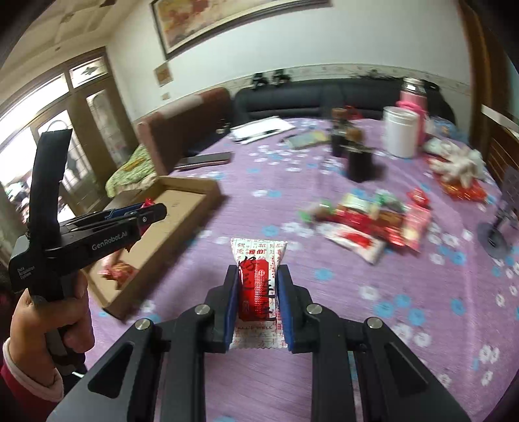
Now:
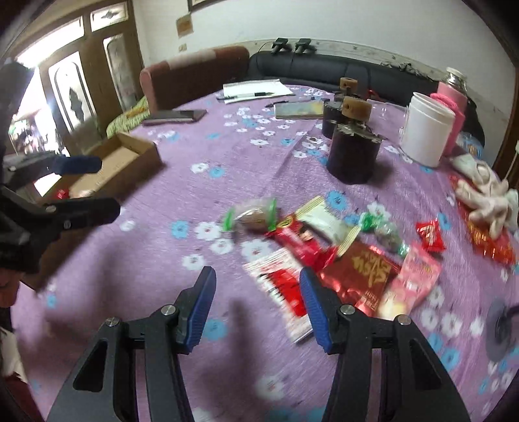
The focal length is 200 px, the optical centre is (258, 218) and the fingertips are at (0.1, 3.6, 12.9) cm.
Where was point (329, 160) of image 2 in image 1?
[346, 171]
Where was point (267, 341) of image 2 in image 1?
[355, 268]
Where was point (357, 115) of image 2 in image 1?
[356, 138]
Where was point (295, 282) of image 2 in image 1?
[357, 234]
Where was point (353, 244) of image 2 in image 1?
[377, 211]
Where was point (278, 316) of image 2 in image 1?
[356, 253]
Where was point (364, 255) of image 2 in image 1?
[385, 213]
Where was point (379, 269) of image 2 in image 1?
[395, 217]
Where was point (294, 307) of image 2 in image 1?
[362, 245]
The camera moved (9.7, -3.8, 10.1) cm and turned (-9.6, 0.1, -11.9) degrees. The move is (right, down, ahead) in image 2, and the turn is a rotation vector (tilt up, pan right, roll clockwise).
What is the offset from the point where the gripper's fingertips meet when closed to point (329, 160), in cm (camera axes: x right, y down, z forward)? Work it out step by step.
Same point in image 1: (346, 171)
Lens distortion: too large to triangulate
Depth by eye: about 21.7 cm
Right of the camera: about 8.4 cm
Down from the camera: about -6.7 cm
From the fingertips = (right, down, depth) - fingertips = (8.4, -6.7, 21.7) - (0.1, 3.6, 12.9) = (8.3, -10.3, 8.8) cm
Would the fingertips close on that exact spot? no
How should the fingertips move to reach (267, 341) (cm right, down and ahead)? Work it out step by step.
Same point in image 1: (355, 268)
Lens distortion: large, but it mostly cancels out here
Corrected for the turn = (355, 268) rotated by (9.6, -0.1, 11.9) degrees = (343, 252)
Parallax in y = 252 - 341 = -89 px
Pixels from centre = 252 - 218 = 34 px
Depth = (focal length * move down - pixels from centre * move ahead) / parallax = (200 * (-3.8) - 34 * 10.1) / (-89) = (-760 - 343.4) / (-89) = -1103.4 / (-89) = 12.4 cm
Right of the camera: about 0.7 cm
Down from the camera: about 8.9 cm
From the fingertips = (right, down, depth) - fingertips = (0.7, 8.9, 12.4) - (0.1, 3.6, 12.9) = (0.6, 5.3, -0.5) cm
Would the fingertips close on that exact spot? no
